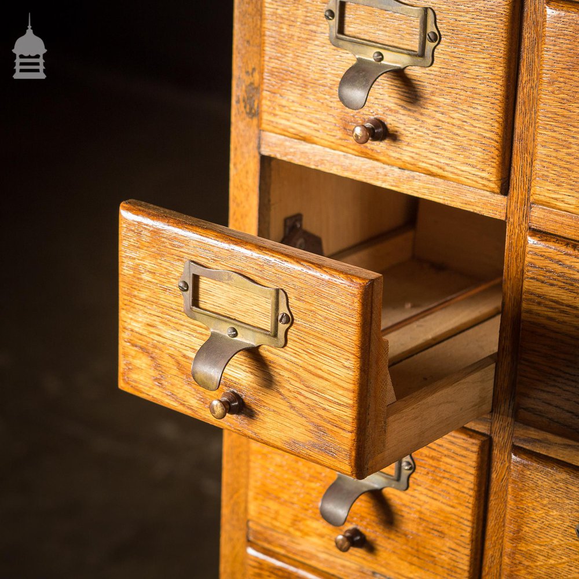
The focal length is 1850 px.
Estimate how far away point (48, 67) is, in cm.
166.2
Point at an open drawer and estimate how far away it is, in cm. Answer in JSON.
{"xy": [301, 337], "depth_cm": 110.0}
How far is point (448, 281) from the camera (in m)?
1.463
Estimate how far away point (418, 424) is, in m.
1.151
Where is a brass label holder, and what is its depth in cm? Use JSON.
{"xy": [230, 327], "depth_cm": 113.4}
